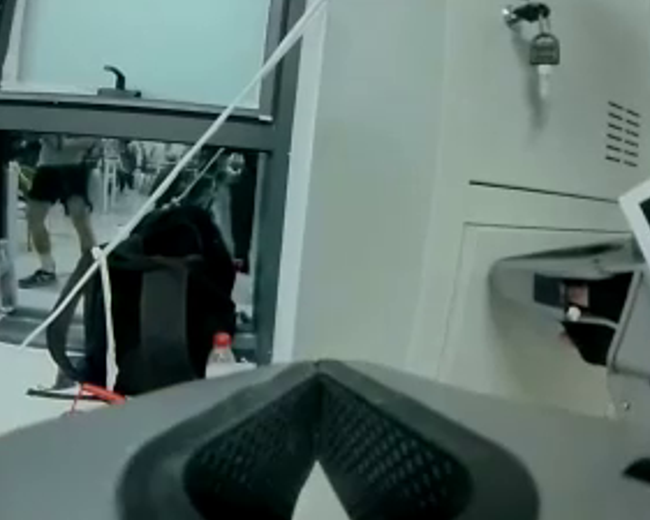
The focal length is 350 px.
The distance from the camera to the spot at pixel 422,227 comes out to twenty-six centimetres.
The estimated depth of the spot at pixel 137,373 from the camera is sixty-one centimetres.
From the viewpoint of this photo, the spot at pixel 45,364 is eighty centimetres away.
